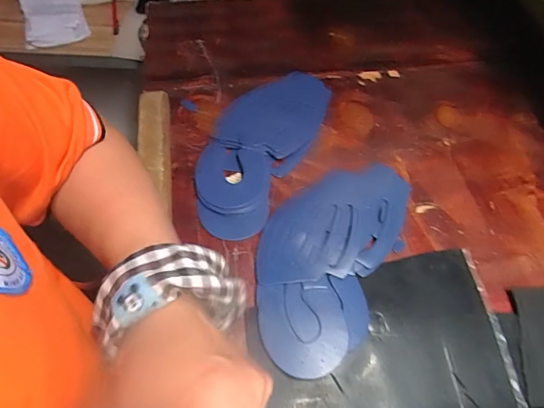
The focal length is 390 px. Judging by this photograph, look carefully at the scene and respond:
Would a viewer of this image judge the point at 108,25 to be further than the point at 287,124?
Yes

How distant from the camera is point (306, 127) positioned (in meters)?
0.489

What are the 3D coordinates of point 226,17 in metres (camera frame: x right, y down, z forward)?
(-0.069, -0.283, 0.593)

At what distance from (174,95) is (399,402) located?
0.431 m

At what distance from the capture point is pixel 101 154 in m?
0.308

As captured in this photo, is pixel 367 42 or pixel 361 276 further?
pixel 367 42

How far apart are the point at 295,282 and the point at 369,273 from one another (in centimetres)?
7.9

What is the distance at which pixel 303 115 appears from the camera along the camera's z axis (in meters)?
0.499

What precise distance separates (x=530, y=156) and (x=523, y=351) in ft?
0.827

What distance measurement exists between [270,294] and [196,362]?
0.195 metres

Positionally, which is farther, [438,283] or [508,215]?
[508,215]

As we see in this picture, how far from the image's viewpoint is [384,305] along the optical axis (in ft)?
1.254

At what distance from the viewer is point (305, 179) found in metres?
0.456

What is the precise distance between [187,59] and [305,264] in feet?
1.128

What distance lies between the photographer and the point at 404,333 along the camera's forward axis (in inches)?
14.60

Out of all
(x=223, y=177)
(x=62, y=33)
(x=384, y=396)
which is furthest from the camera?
(x=62, y=33)

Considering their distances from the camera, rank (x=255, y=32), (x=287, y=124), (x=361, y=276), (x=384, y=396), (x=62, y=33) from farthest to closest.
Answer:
(x=62, y=33) > (x=255, y=32) > (x=287, y=124) > (x=361, y=276) > (x=384, y=396)

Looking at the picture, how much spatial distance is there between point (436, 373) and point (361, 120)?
1.008 ft

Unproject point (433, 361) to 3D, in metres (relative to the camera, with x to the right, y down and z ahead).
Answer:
(0.151, 0.146, 0.360)

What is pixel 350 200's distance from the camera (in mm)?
432

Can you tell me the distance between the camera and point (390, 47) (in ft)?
1.886

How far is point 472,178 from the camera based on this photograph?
473 millimetres

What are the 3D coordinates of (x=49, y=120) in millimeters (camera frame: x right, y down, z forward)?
(-149, -56, 264)
